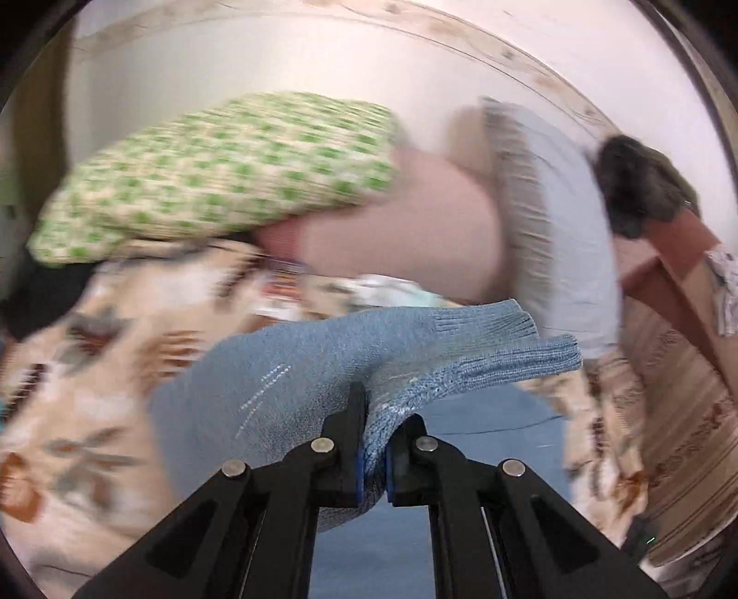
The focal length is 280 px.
Depth to the surface at (x=340, y=87), please. Reply in plain English.
52.5 cm, roughly.
Give the depth of the surface at (x=275, y=114) relative to the camera. Reply in plain English.
Somewhere near 39.3 cm.
How long would a straight line from the surface at (x=491, y=361) to the surface at (x=277, y=282) be? Reply in plain English.
It's about 42.6 cm.
